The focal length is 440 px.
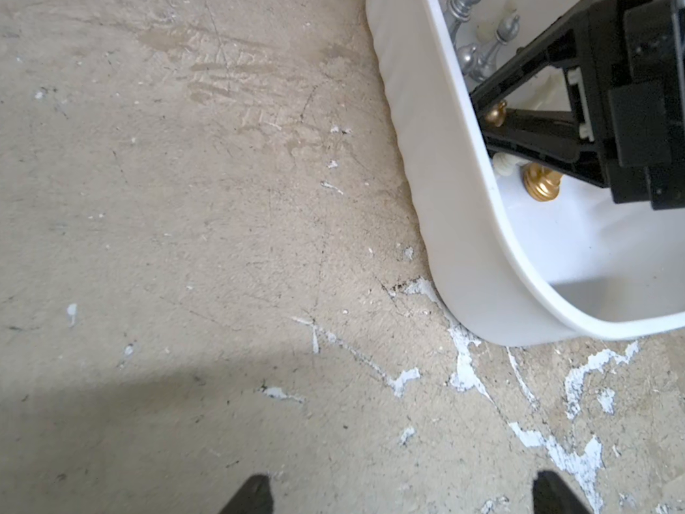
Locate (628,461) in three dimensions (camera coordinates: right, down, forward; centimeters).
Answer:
(15.2, 10.1, 21.3)

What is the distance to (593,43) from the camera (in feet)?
0.455

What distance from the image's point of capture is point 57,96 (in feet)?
0.579

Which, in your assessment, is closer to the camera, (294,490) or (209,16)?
(294,490)

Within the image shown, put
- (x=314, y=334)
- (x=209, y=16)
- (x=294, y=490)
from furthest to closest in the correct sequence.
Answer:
(x=209, y=16) → (x=314, y=334) → (x=294, y=490)

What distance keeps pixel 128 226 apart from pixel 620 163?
174 mm

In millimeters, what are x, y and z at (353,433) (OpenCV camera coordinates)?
(5, 62, 169)

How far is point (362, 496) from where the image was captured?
16.2 cm

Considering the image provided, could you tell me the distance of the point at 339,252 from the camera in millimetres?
196

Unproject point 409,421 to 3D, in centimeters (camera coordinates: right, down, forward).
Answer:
(2.9, 6.3, 17.8)

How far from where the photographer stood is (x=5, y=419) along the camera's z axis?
0.137 meters

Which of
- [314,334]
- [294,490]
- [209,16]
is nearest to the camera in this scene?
[294,490]

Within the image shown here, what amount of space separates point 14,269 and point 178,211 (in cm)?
5.0

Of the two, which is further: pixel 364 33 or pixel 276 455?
pixel 364 33

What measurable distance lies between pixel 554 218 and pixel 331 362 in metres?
0.172

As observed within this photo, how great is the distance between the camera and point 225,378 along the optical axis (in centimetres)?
16.1

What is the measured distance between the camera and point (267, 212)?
0.190 metres

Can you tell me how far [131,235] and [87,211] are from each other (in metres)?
0.015

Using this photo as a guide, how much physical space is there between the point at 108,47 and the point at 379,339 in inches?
6.15

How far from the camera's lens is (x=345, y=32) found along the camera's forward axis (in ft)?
0.822

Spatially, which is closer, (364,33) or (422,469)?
(422,469)

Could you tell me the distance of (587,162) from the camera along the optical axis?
0.171 metres

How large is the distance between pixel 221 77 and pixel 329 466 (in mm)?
161
